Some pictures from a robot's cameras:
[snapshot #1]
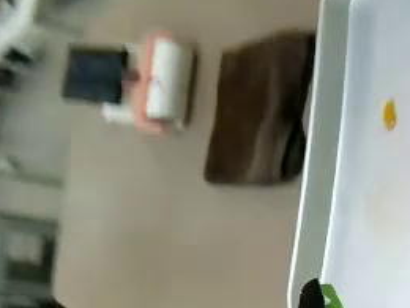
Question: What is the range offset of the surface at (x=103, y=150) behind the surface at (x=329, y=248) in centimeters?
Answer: 50.5

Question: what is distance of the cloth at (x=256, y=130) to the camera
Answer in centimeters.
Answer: 62.7

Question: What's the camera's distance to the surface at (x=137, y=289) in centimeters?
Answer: 83.0

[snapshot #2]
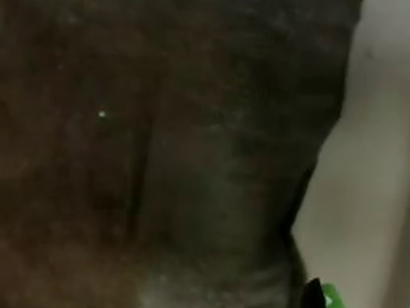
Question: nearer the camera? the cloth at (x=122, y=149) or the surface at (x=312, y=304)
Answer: surface at (x=312, y=304)

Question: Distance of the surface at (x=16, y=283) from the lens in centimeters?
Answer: 23.0

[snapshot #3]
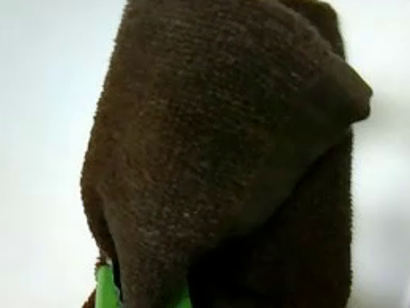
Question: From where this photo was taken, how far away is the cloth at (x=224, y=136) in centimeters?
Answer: 11.8

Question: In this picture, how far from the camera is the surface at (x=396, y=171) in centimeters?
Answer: 15.8

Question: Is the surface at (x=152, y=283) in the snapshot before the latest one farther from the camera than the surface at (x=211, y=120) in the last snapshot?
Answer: Yep

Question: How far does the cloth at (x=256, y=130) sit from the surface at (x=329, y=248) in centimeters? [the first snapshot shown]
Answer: 16.6

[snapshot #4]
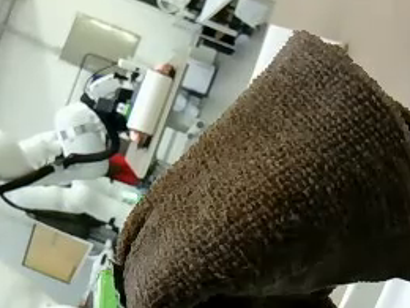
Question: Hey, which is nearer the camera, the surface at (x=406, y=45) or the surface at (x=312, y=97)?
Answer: surface at (x=312, y=97)

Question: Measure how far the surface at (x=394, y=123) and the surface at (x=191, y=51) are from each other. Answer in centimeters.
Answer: 599.3

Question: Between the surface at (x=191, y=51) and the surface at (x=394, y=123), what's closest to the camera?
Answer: surface at (x=394, y=123)

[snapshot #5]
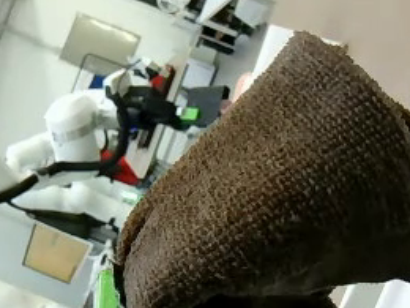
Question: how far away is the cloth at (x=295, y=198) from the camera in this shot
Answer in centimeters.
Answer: 10.5

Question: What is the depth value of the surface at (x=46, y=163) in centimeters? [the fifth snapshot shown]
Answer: 118.6

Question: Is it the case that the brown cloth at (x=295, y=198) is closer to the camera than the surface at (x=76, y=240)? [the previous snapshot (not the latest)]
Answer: Yep

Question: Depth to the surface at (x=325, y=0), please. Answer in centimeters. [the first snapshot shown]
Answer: 53.8

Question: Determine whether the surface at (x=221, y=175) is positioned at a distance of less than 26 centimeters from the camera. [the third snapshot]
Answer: Yep

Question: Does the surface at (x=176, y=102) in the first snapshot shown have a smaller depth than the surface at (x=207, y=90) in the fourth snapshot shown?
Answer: Yep

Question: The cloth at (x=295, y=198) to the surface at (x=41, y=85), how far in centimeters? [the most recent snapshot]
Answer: 590.5

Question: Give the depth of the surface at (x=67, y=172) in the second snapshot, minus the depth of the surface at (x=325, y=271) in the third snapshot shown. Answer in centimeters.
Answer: 7.2

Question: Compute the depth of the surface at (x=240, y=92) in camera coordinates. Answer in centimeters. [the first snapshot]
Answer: 66.9

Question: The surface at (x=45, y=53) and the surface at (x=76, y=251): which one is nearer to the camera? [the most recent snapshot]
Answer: surface at (x=76, y=251)

